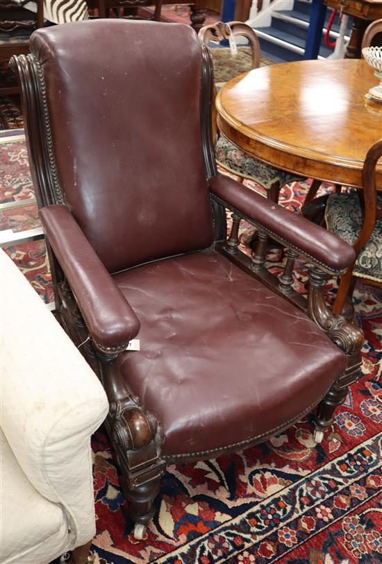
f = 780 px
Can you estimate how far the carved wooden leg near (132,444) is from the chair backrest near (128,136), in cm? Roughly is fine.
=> 85 cm
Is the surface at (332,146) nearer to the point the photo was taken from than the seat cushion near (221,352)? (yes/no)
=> no
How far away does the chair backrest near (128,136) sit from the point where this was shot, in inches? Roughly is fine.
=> 85 in
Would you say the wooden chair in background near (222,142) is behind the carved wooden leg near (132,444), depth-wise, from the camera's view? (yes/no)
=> yes
